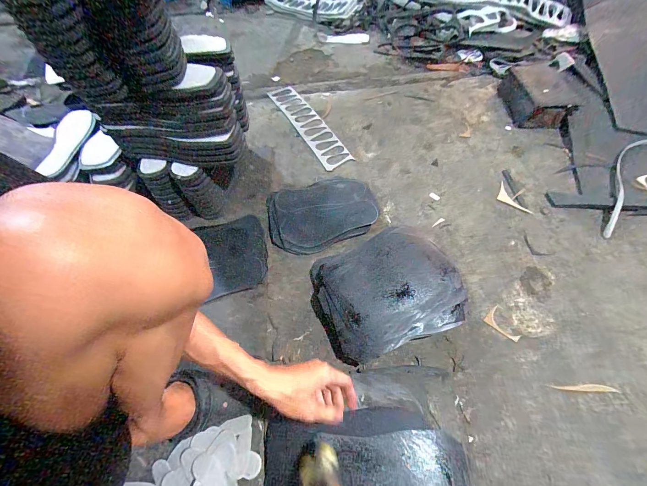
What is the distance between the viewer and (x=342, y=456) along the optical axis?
0.454 metres

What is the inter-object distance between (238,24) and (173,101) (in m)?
1.096

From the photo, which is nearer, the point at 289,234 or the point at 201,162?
the point at 201,162

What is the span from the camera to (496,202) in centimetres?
72.3

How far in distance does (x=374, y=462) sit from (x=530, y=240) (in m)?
0.580

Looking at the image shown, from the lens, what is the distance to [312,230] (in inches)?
27.58

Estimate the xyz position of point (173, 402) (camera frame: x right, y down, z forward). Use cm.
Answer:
(-23.5, 25.0, 44.8)

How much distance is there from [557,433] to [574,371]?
11.7cm

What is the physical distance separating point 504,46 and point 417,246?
3.204ft

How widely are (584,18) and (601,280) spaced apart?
1024 mm

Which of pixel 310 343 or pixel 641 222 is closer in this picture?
pixel 310 343

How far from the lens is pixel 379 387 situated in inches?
20.19

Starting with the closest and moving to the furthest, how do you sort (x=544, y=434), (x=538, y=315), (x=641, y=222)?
(x=544, y=434) < (x=538, y=315) < (x=641, y=222)

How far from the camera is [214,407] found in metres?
0.463

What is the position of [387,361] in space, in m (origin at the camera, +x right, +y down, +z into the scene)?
(0.122, 0.227, 0.545)

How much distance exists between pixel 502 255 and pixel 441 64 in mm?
775

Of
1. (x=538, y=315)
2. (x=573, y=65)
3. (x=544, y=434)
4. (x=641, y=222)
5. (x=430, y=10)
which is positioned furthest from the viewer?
(x=430, y=10)

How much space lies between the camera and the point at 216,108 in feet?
1.773

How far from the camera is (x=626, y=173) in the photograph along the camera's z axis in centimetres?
73.8

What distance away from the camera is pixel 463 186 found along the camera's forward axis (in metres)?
0.764

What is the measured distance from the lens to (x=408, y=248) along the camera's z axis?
24.40 inches

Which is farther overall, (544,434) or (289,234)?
(289,234)

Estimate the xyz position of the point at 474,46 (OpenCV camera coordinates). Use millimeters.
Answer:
(602, -783, 1138)
